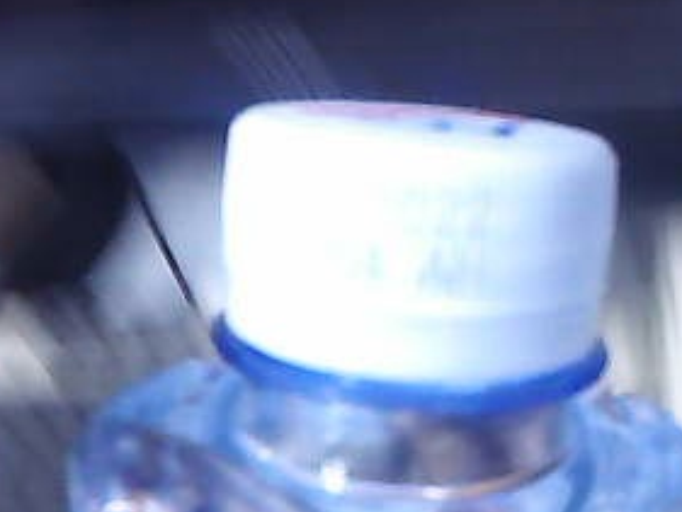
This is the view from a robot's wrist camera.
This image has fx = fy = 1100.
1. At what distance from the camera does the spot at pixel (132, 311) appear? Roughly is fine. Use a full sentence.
From the lens, the spot at pixel (132, 311) is about 44cm away.
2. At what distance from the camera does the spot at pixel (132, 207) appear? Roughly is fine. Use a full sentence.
From the lens, the spot at pixel (132, 207) is about 51cm away.
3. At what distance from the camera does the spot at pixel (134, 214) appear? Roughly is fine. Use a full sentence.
From the lens, the spot at pixel (134, 214) is about 51cm away.
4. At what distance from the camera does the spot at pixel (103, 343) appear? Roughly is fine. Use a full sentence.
From the lens, the spot at pixel (103, 343) is about 42cm away.
